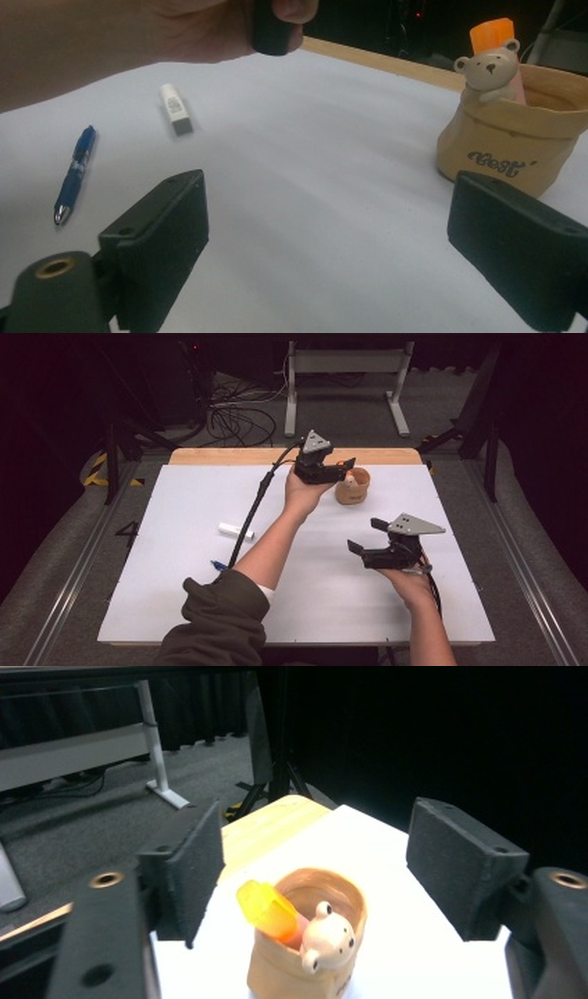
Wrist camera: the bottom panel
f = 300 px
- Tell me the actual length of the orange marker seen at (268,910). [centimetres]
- around 4.4 cm
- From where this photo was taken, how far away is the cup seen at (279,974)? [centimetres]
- around 18.1 cm
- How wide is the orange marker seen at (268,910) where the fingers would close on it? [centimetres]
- around 2.1 cm
